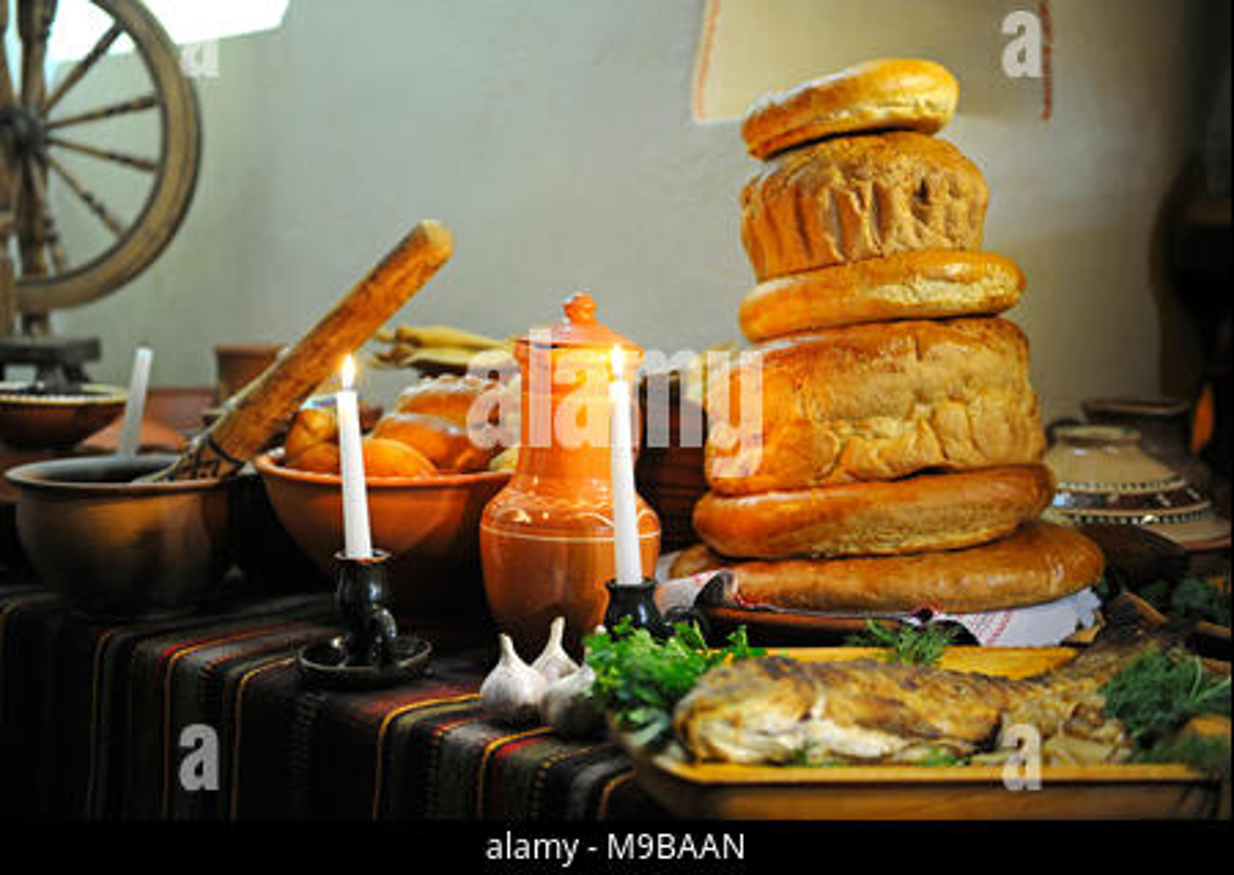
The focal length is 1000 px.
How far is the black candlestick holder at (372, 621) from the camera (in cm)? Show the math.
Opposite edges: (375, 551), (375, 689)
Physical size ≈ 13.0 cm
Apparent size = 689 - 551 = 138 px
Distance from the camera = focal length × physical size / apparent size = 1000 × 13.0 / 138 = 94.2 cm
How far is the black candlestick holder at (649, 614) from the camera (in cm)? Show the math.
Opposite edges: (604, 616), (704, 619)
Physical size ≈ 8.7 cm
Apparent size = √((704 - 604)² + (619 - 616)²) = 100 px
Distance from the camera = focal length × physical size / apparent size = 1000 × 8.7 / 100 = 87.0 cm
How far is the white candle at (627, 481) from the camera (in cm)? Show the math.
Opposite edges: (622, 349), (628, 586)
Physical size ≈ 21.0 cm
Apparent size = √((628 - 622)² + (586 - 349)²) = 237 px
Distance from the camera = focal length × physical size / apparent size = 1000 × 21.0 / 237 = 88.6 cm
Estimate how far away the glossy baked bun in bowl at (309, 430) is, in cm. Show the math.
Opposite edges: (330, 408), (286, 461)
Physical size ≈ 8.2 cm
Apparent size = √((330 - 286)² + (461 - 408)²) = 69 px
Distance from the camera = focal length × physical size / apparent size = 1000 × 8.2 / 69 = 118.8 cm
